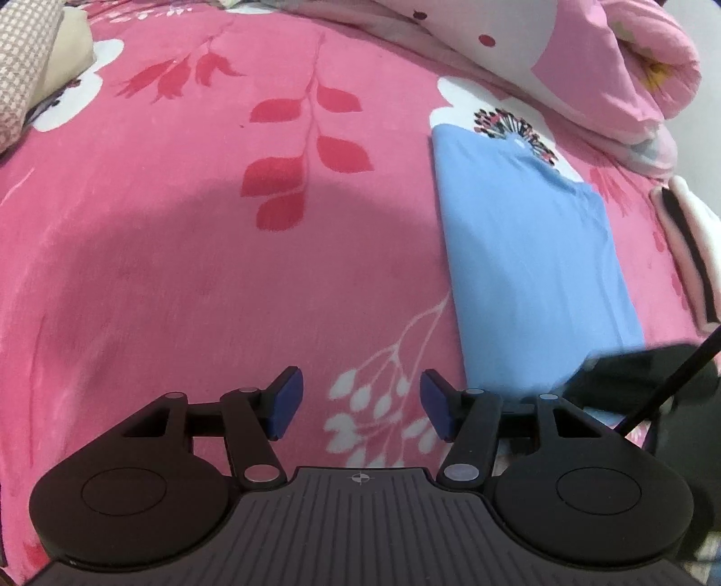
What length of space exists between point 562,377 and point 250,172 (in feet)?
0.885

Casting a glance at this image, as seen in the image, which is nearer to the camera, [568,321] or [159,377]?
[159,377]

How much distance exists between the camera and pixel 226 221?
0.631ft

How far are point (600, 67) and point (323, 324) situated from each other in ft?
1.556

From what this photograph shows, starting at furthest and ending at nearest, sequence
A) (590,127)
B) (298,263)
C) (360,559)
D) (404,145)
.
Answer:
1. (590,127)
2. (404,145)
3. (298,263)
4. (360,559)

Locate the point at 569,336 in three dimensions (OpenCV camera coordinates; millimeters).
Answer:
(165, 30, 229)

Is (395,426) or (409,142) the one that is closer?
(395,426)

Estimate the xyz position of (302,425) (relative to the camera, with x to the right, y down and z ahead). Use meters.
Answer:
(-0.031, 0.067, 0.166)

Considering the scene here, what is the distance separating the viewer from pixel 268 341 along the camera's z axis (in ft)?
0.582

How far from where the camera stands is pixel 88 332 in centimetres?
13.8

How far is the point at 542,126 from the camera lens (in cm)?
37.3

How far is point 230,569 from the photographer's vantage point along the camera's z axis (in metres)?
0.035

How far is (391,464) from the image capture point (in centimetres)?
17.0

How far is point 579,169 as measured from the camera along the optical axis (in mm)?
362

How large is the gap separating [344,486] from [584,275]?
297mm

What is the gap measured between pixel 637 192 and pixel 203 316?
0.678 meters

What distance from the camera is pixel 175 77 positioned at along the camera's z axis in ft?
0.738

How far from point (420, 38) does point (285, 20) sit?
0.180 metres

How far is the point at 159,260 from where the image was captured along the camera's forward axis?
16.7cm

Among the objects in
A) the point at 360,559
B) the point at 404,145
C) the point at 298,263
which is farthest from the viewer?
the point at 404,145

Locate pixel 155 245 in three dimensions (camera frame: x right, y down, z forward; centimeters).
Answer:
(-12.2, -3.1, 16.8)

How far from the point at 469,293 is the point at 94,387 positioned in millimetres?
239

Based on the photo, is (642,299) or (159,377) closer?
(159,377)
